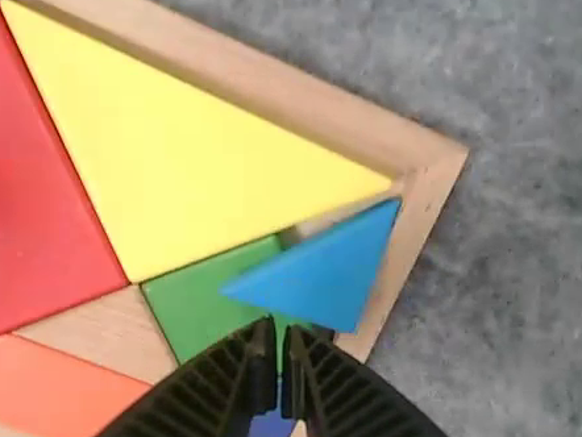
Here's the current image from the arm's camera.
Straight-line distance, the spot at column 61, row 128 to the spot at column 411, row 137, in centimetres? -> They're about 8.2 cm apart.
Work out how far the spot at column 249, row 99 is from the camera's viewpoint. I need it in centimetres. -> That's 14.0 cm.
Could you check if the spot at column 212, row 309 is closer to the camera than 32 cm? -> Yes.
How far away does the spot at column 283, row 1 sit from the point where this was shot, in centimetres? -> Close to 14.2 cm.
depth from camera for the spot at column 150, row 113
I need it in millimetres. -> The spot at column 150, row 113 sits about 140 mm away.
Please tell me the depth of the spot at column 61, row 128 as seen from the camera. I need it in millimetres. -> Somewhere near 141 mm.
